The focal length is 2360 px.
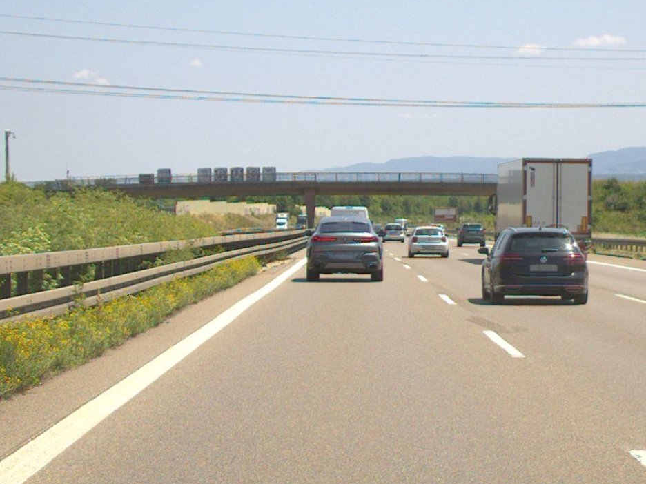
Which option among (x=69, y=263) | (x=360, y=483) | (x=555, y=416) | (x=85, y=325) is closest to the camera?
(x=360, y=483)

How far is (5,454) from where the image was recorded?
1512 cm

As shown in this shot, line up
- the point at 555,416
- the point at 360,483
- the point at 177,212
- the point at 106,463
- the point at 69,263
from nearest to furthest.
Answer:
1. the point at 360,483
2. the point at 106,463
3. the point at 555,416
4. the point at 69,263
5. the point at 177,212

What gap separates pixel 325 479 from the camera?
13815 millimetres

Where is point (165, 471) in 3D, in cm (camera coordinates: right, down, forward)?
(-94, 137, 1416)

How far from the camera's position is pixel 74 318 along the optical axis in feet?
79.8

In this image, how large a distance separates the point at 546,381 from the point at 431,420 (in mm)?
4527

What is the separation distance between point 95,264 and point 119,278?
1.04m

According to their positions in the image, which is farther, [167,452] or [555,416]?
[555,416]

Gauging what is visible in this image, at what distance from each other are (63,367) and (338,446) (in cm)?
625

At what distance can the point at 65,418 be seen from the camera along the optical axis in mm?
17716

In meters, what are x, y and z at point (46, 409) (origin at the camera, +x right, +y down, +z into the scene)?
(-2.16, 1.30, 18.56)

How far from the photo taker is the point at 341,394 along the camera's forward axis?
2040 cm

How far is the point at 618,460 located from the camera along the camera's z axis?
14.9 m

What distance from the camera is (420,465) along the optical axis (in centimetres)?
1457

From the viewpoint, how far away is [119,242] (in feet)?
119

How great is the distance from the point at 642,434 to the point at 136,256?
21778 millimetres

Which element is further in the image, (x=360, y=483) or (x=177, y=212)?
(x=177, y=212)

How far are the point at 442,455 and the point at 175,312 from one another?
18.8 metres

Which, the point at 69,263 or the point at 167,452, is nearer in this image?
the point at 167,452

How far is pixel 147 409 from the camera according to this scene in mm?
18497

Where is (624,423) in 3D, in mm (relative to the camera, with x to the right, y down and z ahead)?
(2241, 1348, 17558)

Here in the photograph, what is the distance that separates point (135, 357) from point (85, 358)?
1.42m
